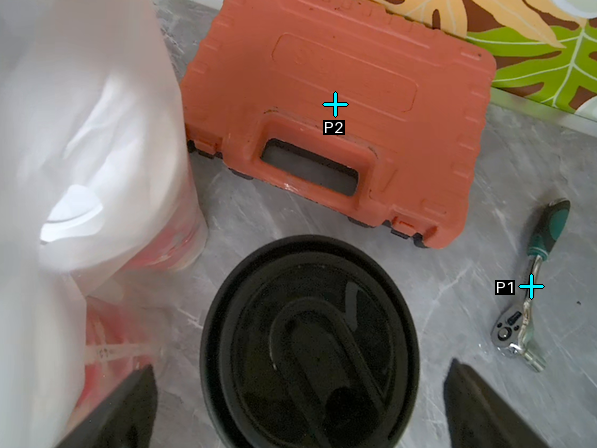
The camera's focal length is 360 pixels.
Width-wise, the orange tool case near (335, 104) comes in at twenty-six centimetres.
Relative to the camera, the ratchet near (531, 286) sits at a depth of thirty-one centimetres.
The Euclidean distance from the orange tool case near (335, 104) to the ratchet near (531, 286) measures twenty-three centimetres.
